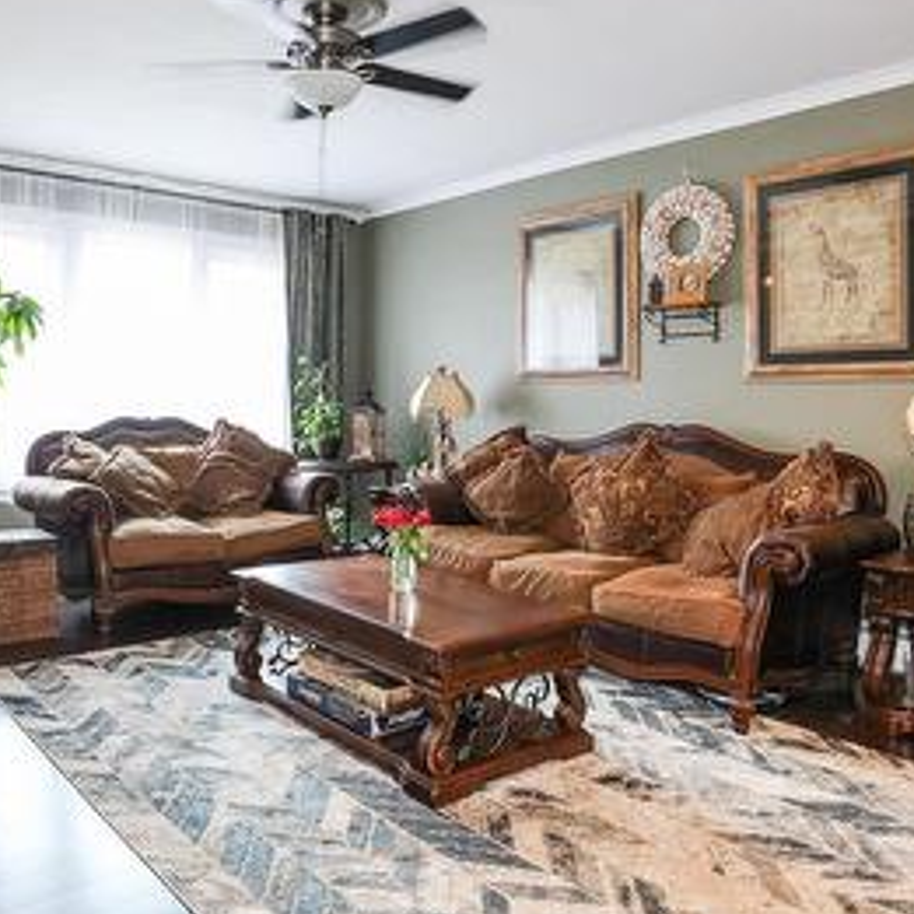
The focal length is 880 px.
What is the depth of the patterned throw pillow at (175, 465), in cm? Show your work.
Edges: (141, 451), (202, 451)
Real span ≈ 38.1 cm
Span in pixels = 202 - 141 = 61 px
Distance = focal length × real span / span in pixels = 880 × 38.1 / 61 = 549.6 cm
